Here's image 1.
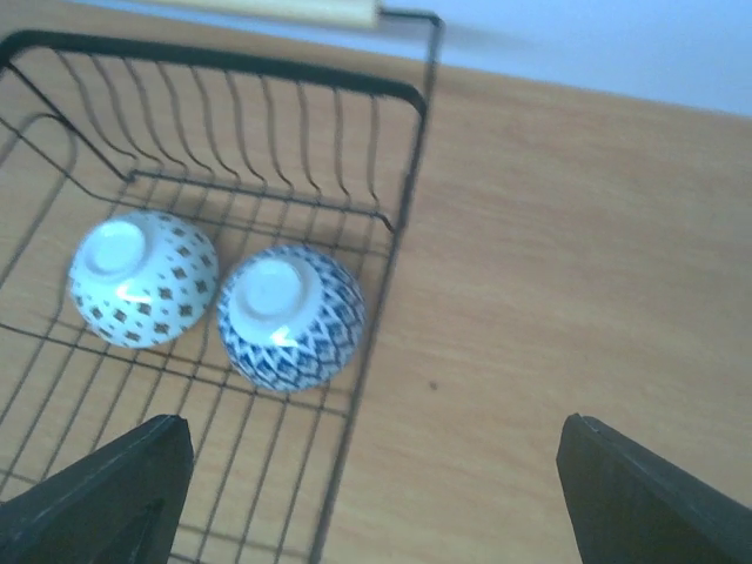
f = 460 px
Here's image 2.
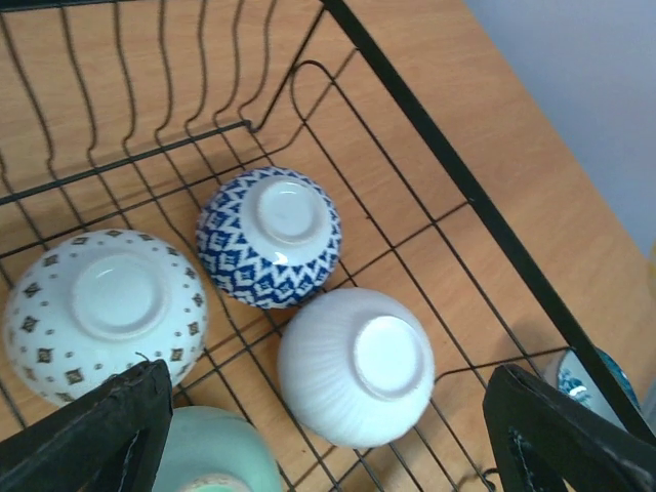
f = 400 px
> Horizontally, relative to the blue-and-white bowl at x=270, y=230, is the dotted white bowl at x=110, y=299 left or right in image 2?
left
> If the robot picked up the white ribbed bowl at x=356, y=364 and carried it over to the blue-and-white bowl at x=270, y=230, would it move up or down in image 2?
up
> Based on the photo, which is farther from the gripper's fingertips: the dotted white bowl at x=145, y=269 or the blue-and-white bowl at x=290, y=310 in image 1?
the dotted white bowl
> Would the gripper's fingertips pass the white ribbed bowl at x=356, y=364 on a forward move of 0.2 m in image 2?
yes
